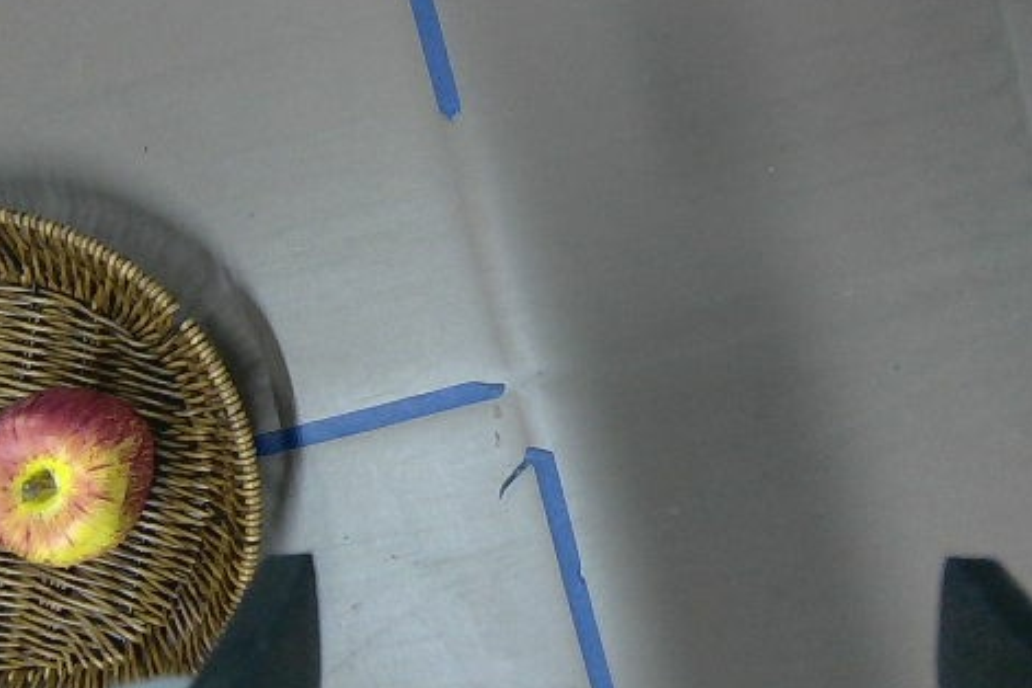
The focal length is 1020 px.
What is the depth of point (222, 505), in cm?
44.2
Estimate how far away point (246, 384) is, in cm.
45.7
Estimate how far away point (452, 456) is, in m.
0.455
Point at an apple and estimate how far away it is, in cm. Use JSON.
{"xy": [58, 480], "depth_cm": 39.5}
